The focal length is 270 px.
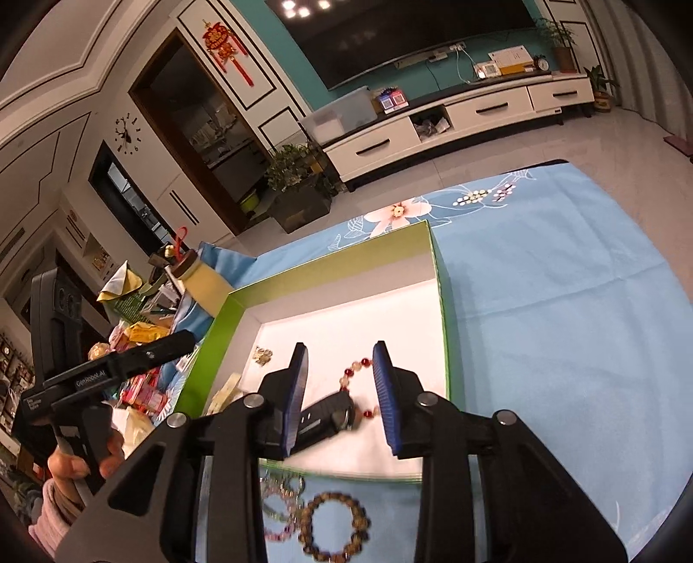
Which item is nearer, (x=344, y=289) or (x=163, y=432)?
(x=163, y=432)

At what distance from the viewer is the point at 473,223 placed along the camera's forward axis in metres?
0.302

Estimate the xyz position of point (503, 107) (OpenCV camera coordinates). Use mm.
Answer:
(993, -1077, 1152)

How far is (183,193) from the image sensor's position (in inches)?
91.89

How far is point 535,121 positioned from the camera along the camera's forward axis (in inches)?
45.77

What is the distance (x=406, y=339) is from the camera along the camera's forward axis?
23.9 centimetres

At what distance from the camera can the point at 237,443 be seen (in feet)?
0.203

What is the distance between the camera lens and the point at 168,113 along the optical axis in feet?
6.344

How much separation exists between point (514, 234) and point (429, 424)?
0.263m

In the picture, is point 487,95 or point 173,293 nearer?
point 173,293

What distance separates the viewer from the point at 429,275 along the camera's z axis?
0.879 ft

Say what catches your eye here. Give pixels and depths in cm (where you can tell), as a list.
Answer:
- black watch [327, 416]: 18.9 cm
- green-rimmed box [440, 277]: 18.0 cm
- red bead bracelet [357, 368]

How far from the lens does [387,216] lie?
16.31 inches

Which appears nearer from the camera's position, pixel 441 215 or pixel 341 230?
pixel 441 215

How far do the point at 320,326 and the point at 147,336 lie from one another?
0.408m

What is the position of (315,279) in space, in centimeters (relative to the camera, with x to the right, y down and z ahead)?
(-3.0, -0.2, 29.9)

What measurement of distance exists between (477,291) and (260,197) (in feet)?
11.343

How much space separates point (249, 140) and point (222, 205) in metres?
1.423
